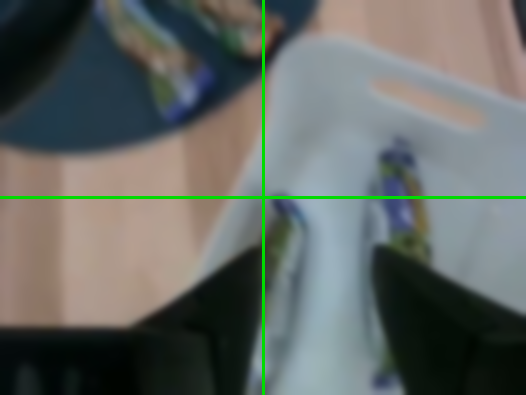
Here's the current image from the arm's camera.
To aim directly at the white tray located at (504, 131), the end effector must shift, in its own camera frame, up.
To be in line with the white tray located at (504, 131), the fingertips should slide 96 mm to the right.
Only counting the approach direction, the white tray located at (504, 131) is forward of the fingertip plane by 78 mm.
